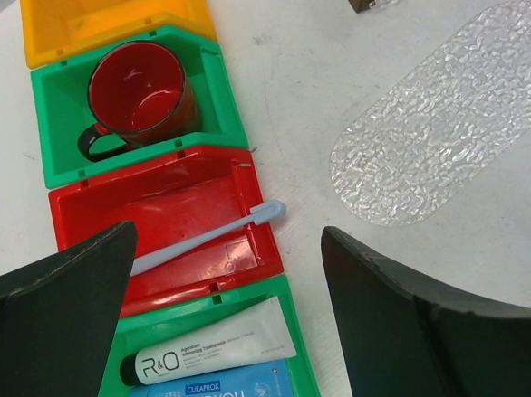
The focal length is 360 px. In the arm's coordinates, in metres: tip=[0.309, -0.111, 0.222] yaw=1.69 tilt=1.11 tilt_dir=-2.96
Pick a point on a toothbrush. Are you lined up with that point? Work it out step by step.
Toothbrush: pixel (264, 212)
Spot straight below the gripper: (259, 253)
Gap right in the picture: about 0.005 m
Gap up in the picture: about 0.034 m
Picture right, in the arm's axes = (cos(yaw), sin(yaw)) = (cos(1.69), sin(1.69)) = (-0.119, 0.993)
Picture up, in the arm's axes = (-sin(yaw), cos(yaw)) = (-0.993, -0.119)
Move = gap right * picture right + gap up * picture up = 0.005 * (-0.119, 0.993) + 0.034 * (-0.993, -0.119) = (-0.034, 0.001) m
New position = tip + move = (0.309, -0.111) + (-0.034, 0.001) = (0.275, -0.110) m
Distance to move = sqrt((-0.034)^2 + 0.001^2) = 0.034 m
Lined up (within 0.02 m)? 0.034 >= 0.02, so no
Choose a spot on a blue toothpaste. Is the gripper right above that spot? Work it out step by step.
Blue toothpaste: pixel (262, 382)
Spot straight below the gripper: (259, 253)
Gap right in the picture: about 0.003 m
Gap up in the picture: about -0.105 m
Picture right, in the arm's axes = (cos(yaw), sin(yaw)) = (cos(1.69), sin(1.69)) = (-0.119, 0.993)
Picture up, in the arm's axes = (-sin(yaw), cos(yaw)) = (-0.993, -0.119)
Move = gap right * picture right + gap up * picture up = 0.003 * (-0.119, 0.993) + (-0.105) * (-0.993, -0.119) = (0.104, 0.015) m
New position = tip + move = (0.309, -0.111) + (0.104, 0.015) = (0.413, -0.096) m
Distance to move = sqrt(0.104^2 + 0.015^2) = 0.105 m
Lined up (within 0.02 m)? 0.105 >= 0.02, so no
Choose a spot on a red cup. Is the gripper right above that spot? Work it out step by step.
Red cup: pixel (141, 98)
Spot straight below the gripper: (259, 253)
Gap right in the picture: about -0.127 m
Gap up in the picture: about 0.164 m
Picture right, in the arm's axes = (cos(yaw), sin(yaw)) = (cos(1.69), sin(1.69)) = (-0.119, 0.993)
Picture up, in the arm's axes = (-sin(yaw), cos(yaw)) = (-0.993, -0.119)
Move = gap right * picture right + gap up * picture up = -0.127 * (-0.119, 0.993) + 0.164 * (-0.993, -0.119) = (-0.148, -0.146) m
New position = tip + move = (0.309, -0.111) + (-0.148, -0.146) = (0.161, -0.257) m
Distance to move = sqrt((-0.148)^2 + (-0.146)^2) = 0.208 m
Lined up (within 0.02 m)? 0.208 >= 0.02, so no
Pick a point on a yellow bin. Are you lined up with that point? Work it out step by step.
Yellow bin: pixel (76, 12)
Spot straight below the gripper: (259, 253)
Gap right in the picture: about -0.216 m
Gap up in the picture: about 0.280 m
Picture right, in the arm's axes = (cos(yaw), sin(yaw)) = (cos(1.69), sin(1.69)) = (-0.119, 0.993)
Picture up, in the arm's axes = (-sin(yaw), cos(yaw)) = (-0.993, -0.119)
Move = gap right * picture right + gap up * picture up = -0.216 * (-0.119, 0.993) + 0.280 * (-0.993, -0.119) = (-0.252, -0.248) m
New position = tip + move = (0.309, -0.111) + (-0.252, -0.248) = (0.057, -0.359) m
Distance to move = sqrt((-0.252)^2 + (-0.248)^2) = 0.354 m
Lined up (within 0.02 m)? 0.354 >= 0.02, so no
